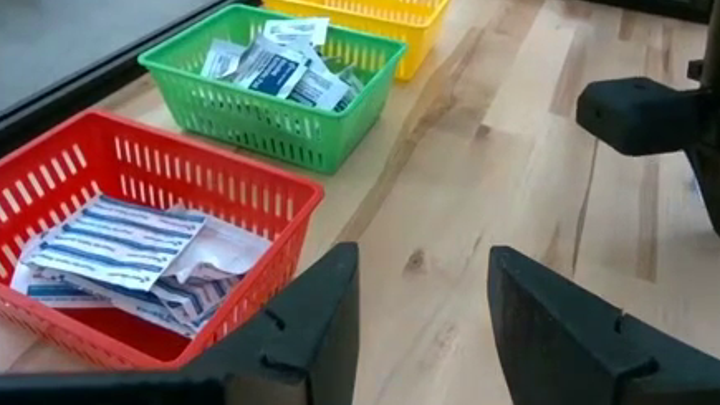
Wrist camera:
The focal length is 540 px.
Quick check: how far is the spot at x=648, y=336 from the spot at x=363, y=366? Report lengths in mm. 199 mm
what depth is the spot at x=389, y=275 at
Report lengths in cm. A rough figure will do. 30 cm
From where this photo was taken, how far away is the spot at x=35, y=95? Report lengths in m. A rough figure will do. 0.38 m
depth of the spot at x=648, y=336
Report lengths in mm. 68 mm
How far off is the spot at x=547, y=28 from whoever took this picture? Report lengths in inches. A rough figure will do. 22 in
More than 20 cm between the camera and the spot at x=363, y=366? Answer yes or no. Yes
